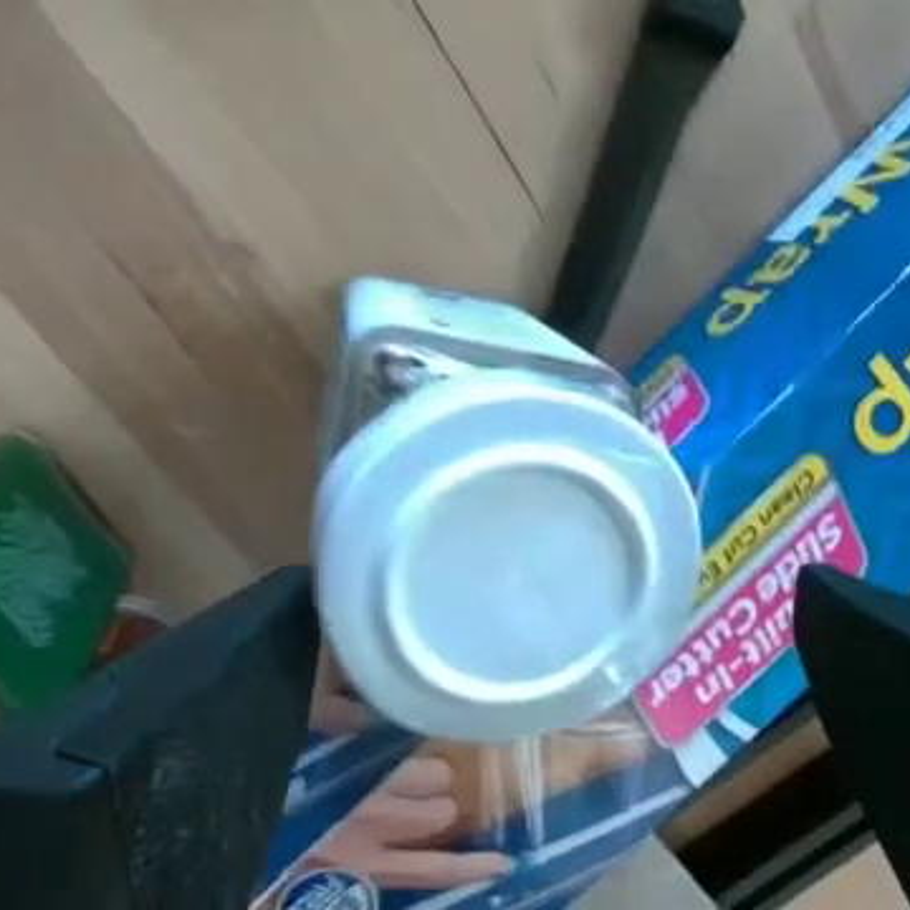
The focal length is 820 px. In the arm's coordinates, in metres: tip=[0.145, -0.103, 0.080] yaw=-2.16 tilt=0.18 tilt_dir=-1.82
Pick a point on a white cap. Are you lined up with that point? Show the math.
White cap: at (506, 527)
Going straight down, the gripper lands at: (565, 599)
Gap right in the image ≈ -0.011 m
Gap up in the image ≈ 0.016 m
Image right, in the arm's axes = (cos(yaw), sin(yaw)) = (cos(-2.16), sin(-2.16)) = (-0.556, -0.831)
Image up, in the arm's axes = (-sin(yaw), cos(yaw)) = (0.831, -0.556)
Move = gap right · image right + gap up · image up = -0.011 · (-0.556, -0.831) + 0.016 · (0.831, -0.556) = (0.019, 0.000) m
Target = tip + move = (0.145, -0.103) + (0.019, 0.000) = (0.164, -0.103) m
Distance to move = √(0.019² + 0.000²) = 0.019 m
Lined up (within 0.02 m)? 0.019 < 0.02, so yes
